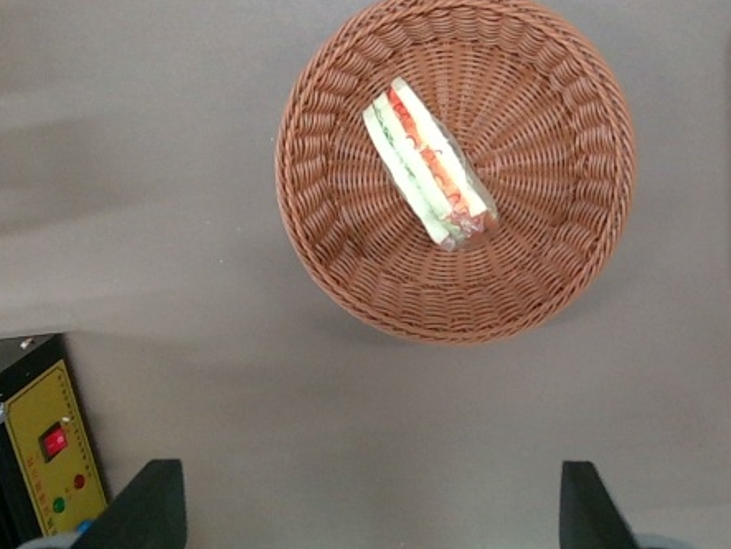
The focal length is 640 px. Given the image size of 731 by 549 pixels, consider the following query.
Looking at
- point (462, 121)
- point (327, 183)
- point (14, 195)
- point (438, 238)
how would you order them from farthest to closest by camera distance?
point (14, 195) → point (327, 183) → point (462, 121) → point (438, 238)

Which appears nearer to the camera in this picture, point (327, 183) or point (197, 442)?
point (327, 183)

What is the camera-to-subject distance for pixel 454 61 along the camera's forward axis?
52.9 cm

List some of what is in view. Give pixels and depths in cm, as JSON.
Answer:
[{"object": "black-and-yellow box", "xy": [33, 439], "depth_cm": 59.6}]

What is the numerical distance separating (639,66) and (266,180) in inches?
13.50

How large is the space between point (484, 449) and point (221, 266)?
1.045ft

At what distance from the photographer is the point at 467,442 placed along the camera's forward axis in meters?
0.648

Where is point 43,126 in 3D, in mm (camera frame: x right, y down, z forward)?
(-285, -133, 596)

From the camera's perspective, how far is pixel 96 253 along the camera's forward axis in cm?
62.7

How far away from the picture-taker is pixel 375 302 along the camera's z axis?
22.28 inches

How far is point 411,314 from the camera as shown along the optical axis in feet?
1.869

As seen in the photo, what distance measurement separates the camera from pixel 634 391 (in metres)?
0.614

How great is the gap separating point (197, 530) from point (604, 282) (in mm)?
501

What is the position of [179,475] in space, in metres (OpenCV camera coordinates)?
(-0.043, 0.047, 0.155)

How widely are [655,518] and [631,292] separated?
0.845 ft

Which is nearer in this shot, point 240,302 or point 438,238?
point 438,238

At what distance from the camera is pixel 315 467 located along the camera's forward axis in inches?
26.48

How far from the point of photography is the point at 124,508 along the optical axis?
128 millimetres
